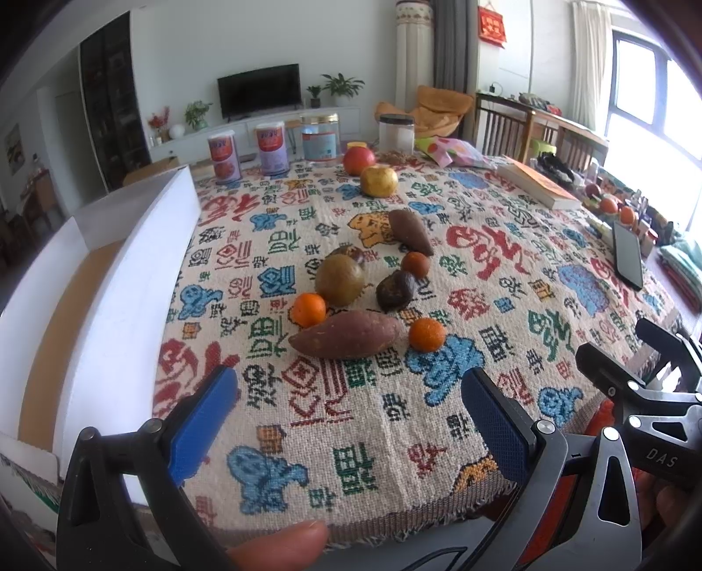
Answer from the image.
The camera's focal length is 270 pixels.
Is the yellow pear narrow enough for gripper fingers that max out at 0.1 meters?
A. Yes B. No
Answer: A
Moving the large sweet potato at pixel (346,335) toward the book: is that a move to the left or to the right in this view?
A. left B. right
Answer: B
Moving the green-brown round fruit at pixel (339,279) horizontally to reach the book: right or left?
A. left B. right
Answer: B
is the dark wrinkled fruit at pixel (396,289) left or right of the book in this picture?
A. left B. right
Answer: A
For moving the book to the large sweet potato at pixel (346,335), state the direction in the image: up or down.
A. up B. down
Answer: B
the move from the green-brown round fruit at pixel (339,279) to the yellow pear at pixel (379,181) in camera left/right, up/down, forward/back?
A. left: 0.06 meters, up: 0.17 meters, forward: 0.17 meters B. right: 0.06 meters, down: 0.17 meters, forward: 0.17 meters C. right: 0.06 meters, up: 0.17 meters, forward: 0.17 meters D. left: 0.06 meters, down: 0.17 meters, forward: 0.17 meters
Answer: C
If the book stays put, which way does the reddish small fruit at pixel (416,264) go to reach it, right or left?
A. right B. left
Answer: A
